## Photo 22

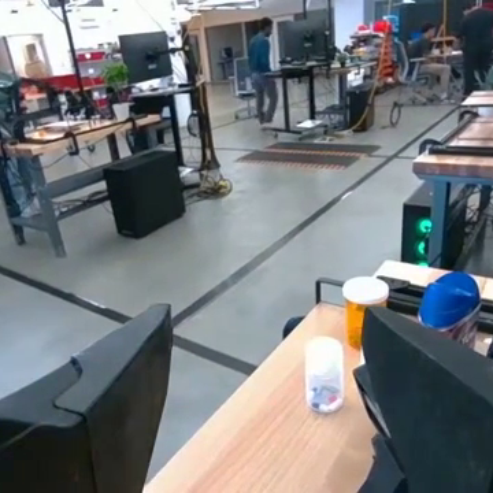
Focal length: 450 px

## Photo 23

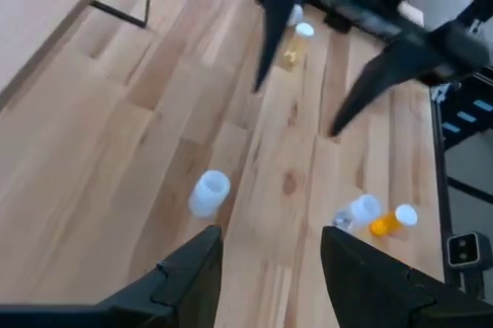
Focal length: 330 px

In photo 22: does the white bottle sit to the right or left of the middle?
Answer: Right
